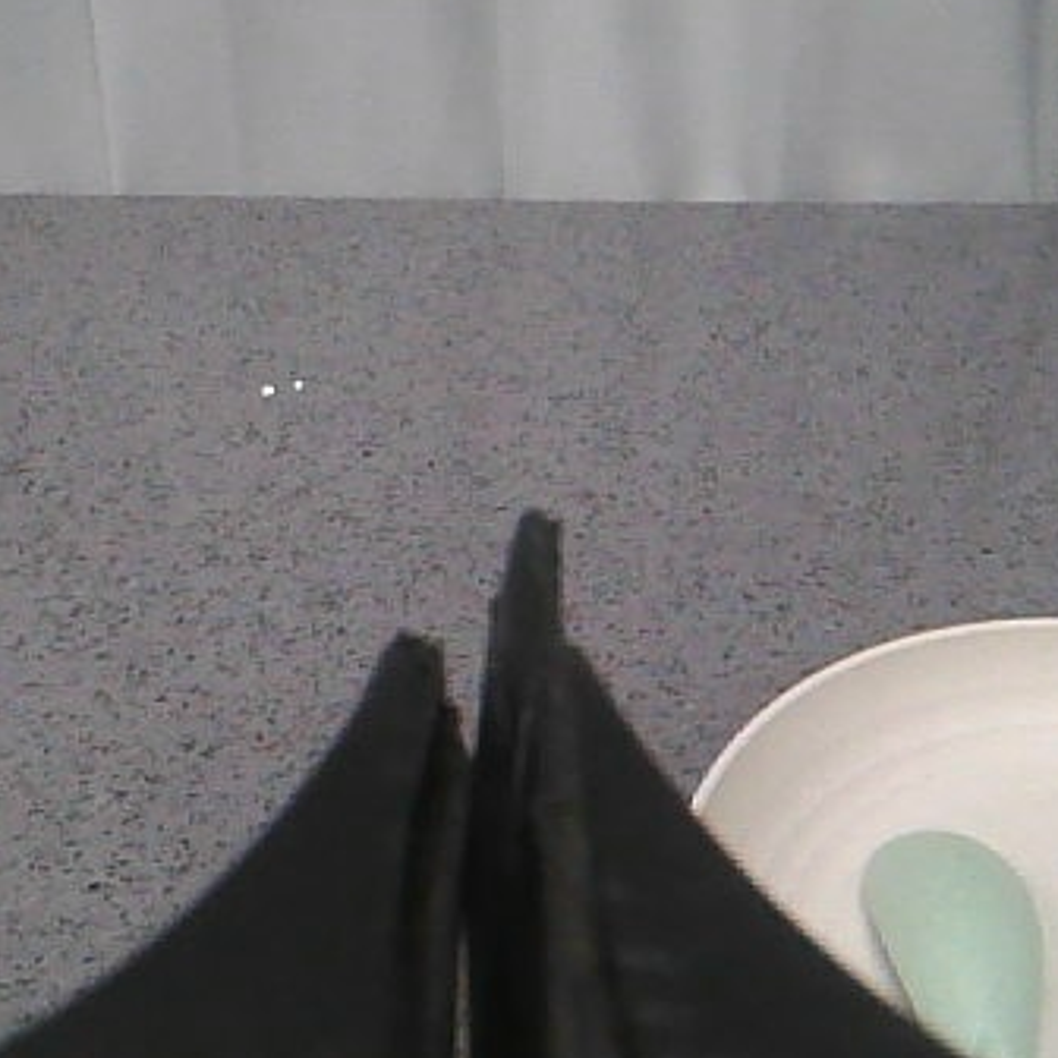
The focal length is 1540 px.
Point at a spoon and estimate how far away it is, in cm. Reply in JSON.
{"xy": [949, 905], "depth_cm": 34.0}
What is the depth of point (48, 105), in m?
0.708
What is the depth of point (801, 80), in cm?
68.9
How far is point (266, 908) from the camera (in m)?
0.080
